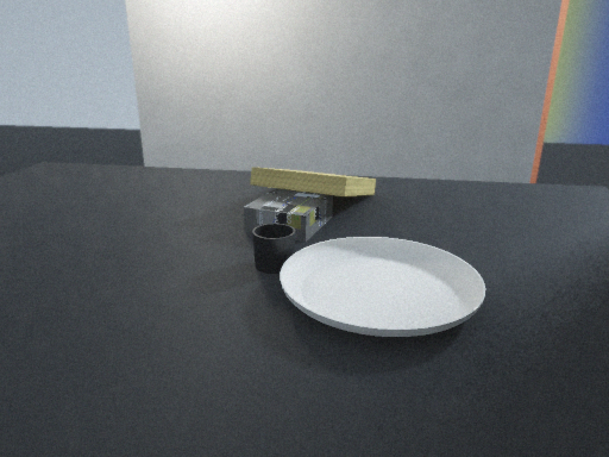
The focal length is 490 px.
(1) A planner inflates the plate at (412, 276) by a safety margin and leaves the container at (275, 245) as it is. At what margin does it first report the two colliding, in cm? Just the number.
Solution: 0.4
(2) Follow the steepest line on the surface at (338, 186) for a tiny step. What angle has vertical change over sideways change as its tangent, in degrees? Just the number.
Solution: 76
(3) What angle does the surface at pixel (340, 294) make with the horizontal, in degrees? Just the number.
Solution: 0
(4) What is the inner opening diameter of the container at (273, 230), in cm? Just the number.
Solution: 3.2
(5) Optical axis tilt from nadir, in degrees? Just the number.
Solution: 69
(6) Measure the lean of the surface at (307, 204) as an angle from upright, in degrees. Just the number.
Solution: 89
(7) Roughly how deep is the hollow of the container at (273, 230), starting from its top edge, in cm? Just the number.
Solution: 2.9
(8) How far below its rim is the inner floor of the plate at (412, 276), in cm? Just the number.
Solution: 1.3
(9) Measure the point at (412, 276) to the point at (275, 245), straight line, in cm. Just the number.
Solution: 11.2
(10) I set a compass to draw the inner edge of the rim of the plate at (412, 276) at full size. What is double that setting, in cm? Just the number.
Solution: 14.6
